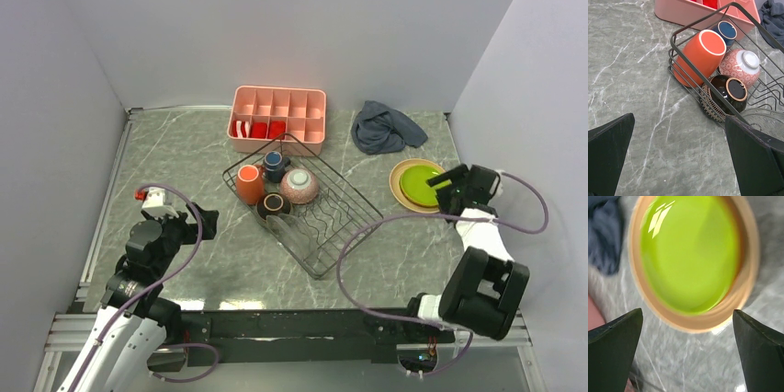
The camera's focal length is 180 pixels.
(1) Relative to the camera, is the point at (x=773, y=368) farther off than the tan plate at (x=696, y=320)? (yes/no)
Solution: no
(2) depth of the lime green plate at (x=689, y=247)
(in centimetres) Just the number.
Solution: 20.5
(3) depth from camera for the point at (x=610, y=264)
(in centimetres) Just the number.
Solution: 35.7
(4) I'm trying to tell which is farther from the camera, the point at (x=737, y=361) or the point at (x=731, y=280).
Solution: point at (x=737, y=361)
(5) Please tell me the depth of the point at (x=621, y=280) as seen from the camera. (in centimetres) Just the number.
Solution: 37.3
